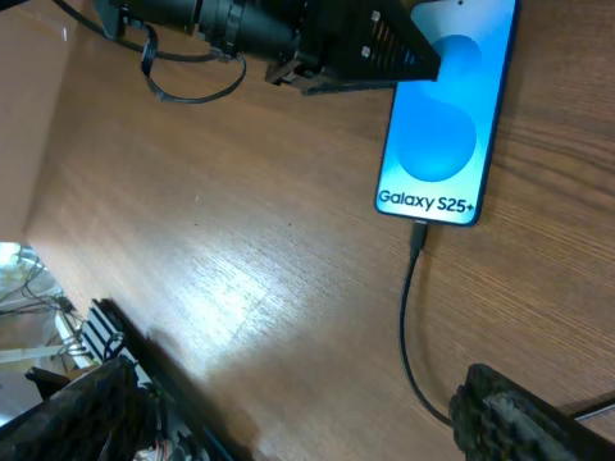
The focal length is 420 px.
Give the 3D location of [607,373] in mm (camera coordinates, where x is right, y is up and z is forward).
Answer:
(167, -79, 231)

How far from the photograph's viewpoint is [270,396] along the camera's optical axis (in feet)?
1.239

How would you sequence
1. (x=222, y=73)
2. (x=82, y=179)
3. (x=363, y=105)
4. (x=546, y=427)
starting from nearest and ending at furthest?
1. (x=546, y=427)
2. (x=363, y=105)
3. (x=222, y=73)
4. (x=82, y=179)

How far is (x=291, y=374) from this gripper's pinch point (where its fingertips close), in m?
0.286

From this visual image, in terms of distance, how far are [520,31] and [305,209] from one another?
0.207m

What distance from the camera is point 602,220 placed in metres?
0.238

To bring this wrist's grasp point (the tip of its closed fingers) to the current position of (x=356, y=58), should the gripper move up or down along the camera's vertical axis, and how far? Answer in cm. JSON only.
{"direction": "up", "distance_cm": 13.8}

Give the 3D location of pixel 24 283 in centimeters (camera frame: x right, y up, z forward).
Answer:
(-163.8, -30.9, 237.7)

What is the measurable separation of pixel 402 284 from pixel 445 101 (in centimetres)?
13.5

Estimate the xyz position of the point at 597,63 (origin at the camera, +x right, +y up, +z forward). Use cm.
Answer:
(17.3, 10.0, 24.7)

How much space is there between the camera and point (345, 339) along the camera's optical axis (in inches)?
13.19

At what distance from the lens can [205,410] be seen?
1.411 feet

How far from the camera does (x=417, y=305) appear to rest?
0.987 ft

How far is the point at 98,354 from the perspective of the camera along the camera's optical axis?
0.537 m

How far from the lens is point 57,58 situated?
28.25 inches

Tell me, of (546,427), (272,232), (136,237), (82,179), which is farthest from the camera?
(82,179)

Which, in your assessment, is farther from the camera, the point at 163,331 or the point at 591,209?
the point at 163,331

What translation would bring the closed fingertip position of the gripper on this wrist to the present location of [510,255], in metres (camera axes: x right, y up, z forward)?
(0.131, 0.019, 0.172)

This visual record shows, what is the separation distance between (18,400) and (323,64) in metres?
0.331

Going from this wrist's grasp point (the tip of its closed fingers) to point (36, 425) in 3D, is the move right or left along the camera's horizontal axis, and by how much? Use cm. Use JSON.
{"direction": "left", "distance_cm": 4.2}

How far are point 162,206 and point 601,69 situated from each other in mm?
446

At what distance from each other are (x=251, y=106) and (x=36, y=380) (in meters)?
0.318

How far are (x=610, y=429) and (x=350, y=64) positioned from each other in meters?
0.252

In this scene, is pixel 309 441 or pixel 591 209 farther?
pixel 309 441

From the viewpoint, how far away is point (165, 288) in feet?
1.605

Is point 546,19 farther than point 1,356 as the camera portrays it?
No

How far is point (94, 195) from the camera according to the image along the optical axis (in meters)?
0.623
